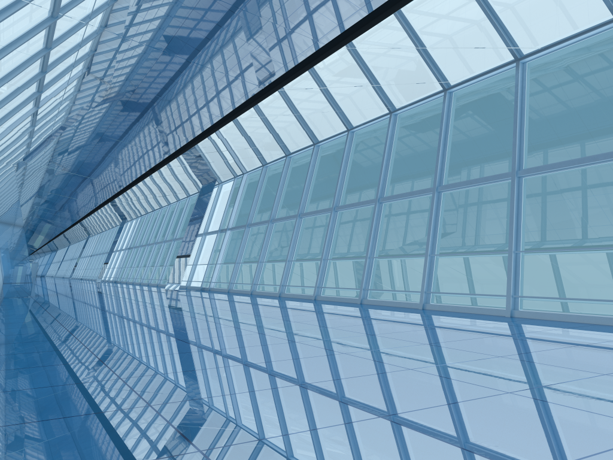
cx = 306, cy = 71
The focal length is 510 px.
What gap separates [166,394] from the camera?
3.34 meters

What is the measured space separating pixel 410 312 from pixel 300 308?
2.43 meters

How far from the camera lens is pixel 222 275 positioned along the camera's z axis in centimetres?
3657

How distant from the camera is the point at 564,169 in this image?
8.13 meters

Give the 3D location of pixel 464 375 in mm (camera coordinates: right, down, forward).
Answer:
(1170, 2239, 3744)

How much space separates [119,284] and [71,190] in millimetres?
11223

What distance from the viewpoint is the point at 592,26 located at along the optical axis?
8.47 meters

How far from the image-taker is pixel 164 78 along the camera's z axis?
8732 mm

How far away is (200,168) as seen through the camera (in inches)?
657

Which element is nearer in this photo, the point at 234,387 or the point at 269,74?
the point at 234,387

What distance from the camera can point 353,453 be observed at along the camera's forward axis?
7.29ft

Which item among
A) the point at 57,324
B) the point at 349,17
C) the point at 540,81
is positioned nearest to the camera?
the point at 349,17

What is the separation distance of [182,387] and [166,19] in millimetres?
4578

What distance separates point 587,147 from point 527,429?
2314 inches

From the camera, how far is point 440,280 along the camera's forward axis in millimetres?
43225

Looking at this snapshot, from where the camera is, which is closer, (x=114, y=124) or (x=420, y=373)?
(x=420, y=373)

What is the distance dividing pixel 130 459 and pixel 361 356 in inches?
112

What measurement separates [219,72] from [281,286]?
8.68 meters

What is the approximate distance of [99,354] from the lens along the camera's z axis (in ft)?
16.3

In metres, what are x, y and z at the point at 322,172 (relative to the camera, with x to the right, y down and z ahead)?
(1.36, 8.27, 41.83)

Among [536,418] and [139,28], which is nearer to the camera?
[536,418]

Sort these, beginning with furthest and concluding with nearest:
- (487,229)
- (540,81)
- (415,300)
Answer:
(540,81) → (487,229) → (415,300)

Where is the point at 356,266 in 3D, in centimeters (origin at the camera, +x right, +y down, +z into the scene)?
(382, 1484, 3874)
